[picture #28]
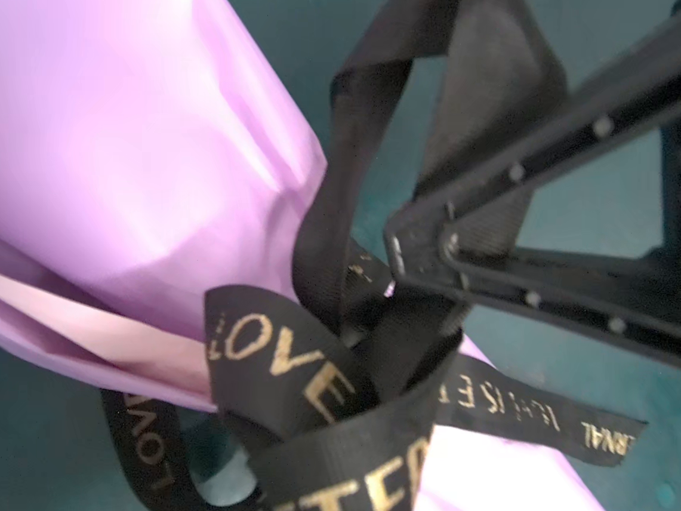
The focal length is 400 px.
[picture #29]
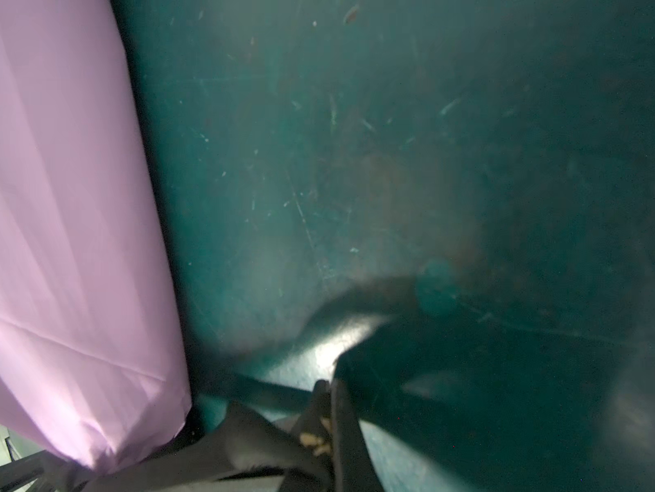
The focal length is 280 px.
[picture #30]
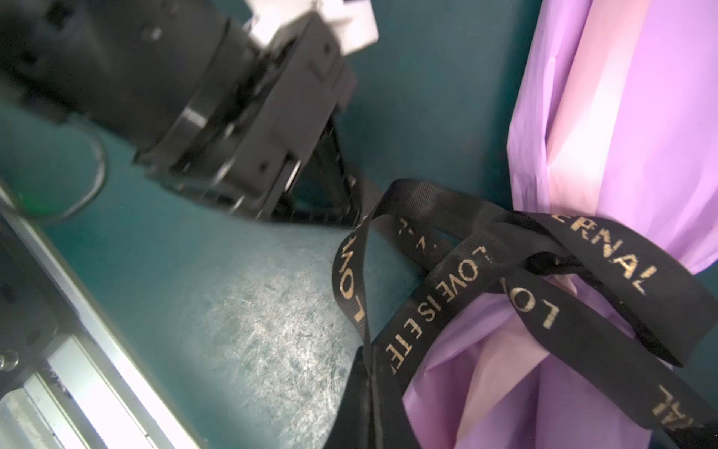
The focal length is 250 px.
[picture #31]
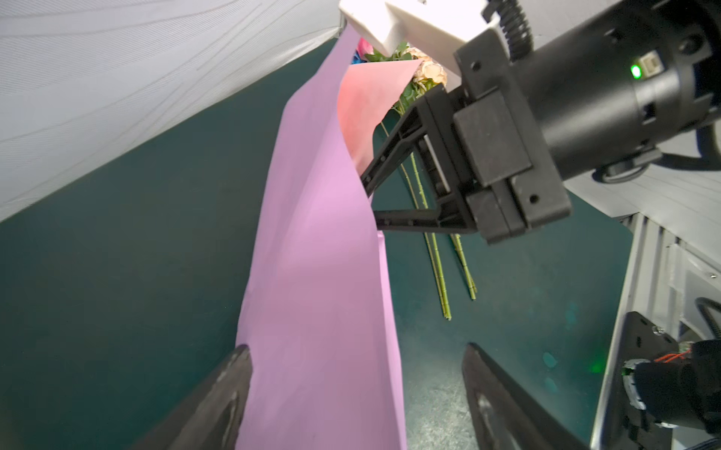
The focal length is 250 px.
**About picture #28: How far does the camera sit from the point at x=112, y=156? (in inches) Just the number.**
4.5

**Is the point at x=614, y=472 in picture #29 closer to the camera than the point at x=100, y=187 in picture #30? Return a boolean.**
true

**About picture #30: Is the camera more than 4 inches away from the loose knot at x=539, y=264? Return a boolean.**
true

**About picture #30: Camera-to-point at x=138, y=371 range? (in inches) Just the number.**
6.6

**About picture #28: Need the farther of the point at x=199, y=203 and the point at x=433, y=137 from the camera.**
point at x=199, y=203

